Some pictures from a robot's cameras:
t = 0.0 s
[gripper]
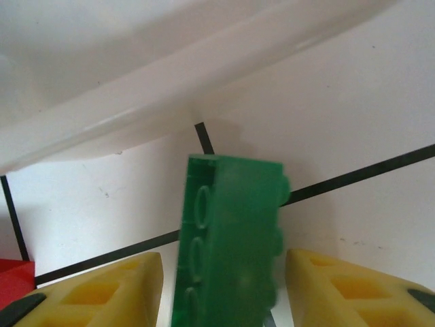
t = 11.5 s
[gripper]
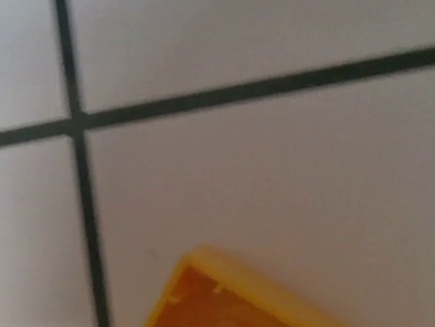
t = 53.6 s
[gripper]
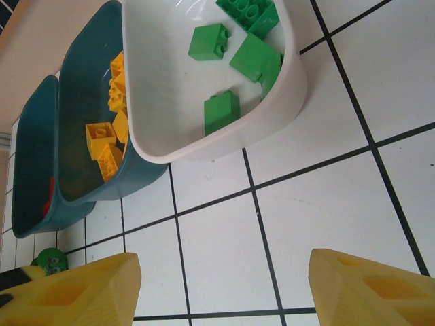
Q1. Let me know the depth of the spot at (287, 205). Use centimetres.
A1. approx. 22 cm

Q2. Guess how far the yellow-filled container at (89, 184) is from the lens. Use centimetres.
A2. approx. 36 cm

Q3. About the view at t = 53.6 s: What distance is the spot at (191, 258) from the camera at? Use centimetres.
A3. approx. 27 cm

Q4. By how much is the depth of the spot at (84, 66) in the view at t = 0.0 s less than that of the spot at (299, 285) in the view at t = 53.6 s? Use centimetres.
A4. 9 cm

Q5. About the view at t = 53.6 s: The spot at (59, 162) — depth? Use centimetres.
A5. approx. 35 cm

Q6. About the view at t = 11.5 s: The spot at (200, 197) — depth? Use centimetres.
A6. approx. 11 cm

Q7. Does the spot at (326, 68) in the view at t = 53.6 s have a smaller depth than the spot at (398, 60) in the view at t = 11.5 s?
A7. no

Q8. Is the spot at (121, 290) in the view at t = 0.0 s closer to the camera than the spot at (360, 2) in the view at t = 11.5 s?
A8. yes

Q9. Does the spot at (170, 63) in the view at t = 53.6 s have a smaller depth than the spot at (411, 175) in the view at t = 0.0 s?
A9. no

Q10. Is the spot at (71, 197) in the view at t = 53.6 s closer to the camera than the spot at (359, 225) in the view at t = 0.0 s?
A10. no

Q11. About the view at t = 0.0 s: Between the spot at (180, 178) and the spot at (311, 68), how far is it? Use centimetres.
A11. approx. 6 cm

